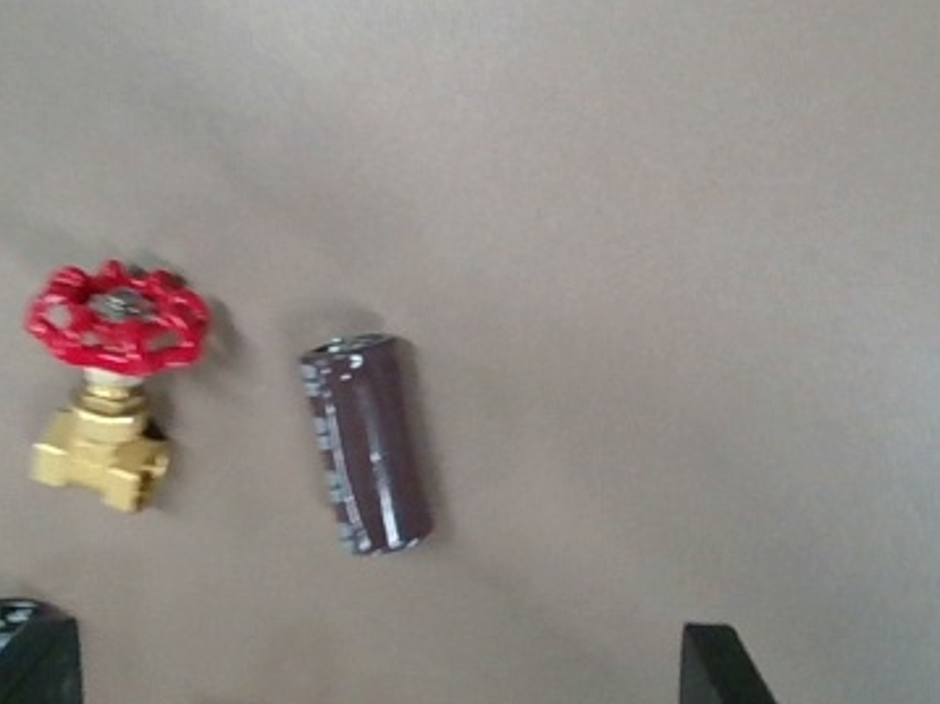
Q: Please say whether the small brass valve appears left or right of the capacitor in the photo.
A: left
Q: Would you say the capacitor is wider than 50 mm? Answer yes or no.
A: no
